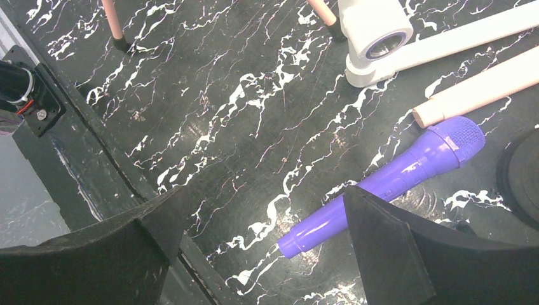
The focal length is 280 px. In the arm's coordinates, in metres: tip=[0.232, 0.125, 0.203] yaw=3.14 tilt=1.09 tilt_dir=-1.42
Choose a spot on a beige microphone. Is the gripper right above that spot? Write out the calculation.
Beige microphone: pixel (482, 92)
Spot straight below the gripper: (310, 200)
Offset right in the image ≈ 0.182 m
Offset up in the image ≈ 0.102 m
Image right, in the arm's axes = (cos(yaw), sin(yaw)) = (cos(3.14), sin(3.14)) = (-1.000, 0.002)
Image up, in the arm's axes = (-sin(yaw), cos(yaw)) = (-0.002, -1.000)
Move = offset right × image right + offset up × image up = 0.182 × (-1.000, 0.002) + 0.102 × (-0.002, -1.000) = (-0.182, -0.102) m
New position = tip + move = (0.232, 0.125) + (-0.182, -0.102) = (0.050, 0.023) m
Distance to move = √((-0.182)² + (-0.102)²) = 0.209 m
Lined up (within 0.02 m)? 0.209 ≥ 0.02, so no
